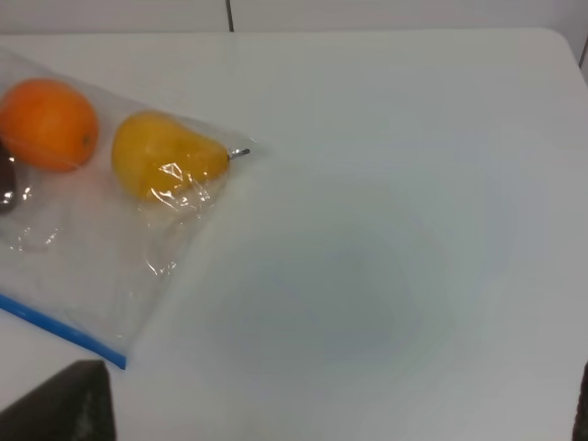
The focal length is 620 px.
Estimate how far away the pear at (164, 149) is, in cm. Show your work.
Actual size: about 7.7 cm
Endpoints: (114, 170), (203, 135)
Size in pixels = sqrt((203 - 114)^2 + (170 - 135)^2) = 96 px
Distance from the camera = focal length * actual size / size in pixels = 620 * 7.7 / 96 = 49.7 cm
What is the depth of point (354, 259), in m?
0.47
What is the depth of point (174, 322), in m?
0.44
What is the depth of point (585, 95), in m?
0.60
